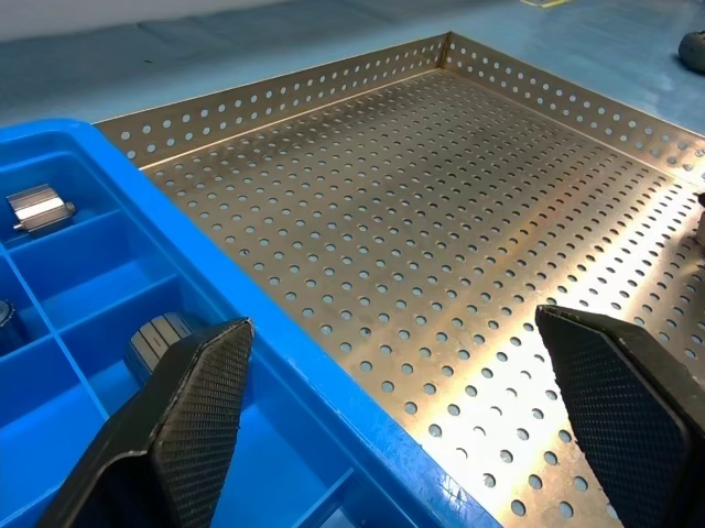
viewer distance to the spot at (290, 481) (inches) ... 6.8
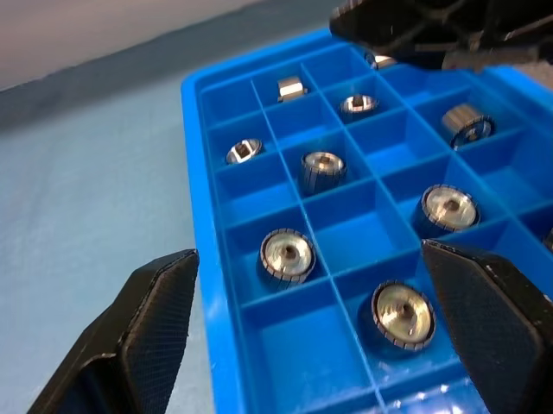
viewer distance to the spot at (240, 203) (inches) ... 10.5
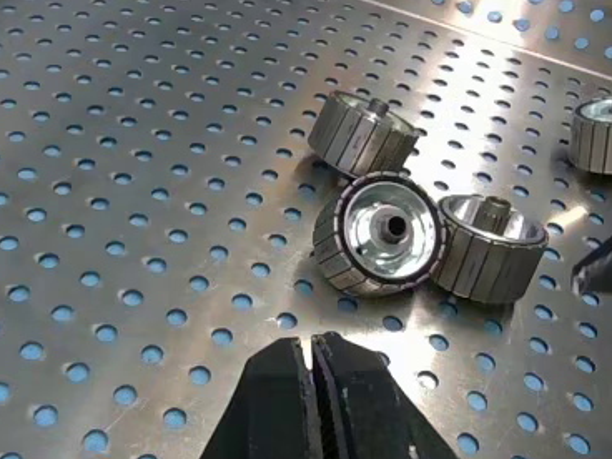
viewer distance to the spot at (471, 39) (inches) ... 14.3
